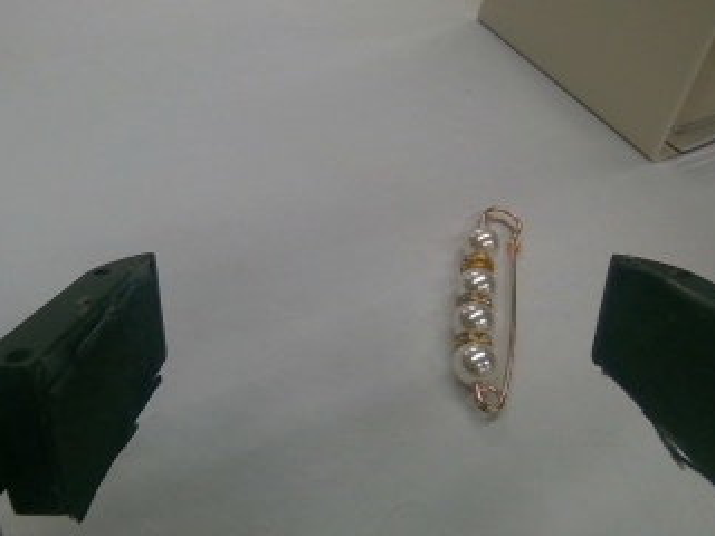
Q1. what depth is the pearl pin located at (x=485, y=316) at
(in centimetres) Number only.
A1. 13.9

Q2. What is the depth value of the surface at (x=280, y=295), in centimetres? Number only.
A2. 14.2

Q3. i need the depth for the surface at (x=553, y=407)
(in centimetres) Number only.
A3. 13.4

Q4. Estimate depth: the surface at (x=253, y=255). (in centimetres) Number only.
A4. 15.0

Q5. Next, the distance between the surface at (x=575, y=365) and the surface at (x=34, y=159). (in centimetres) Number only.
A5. 18.7

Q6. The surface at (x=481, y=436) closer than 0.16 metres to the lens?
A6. Yes

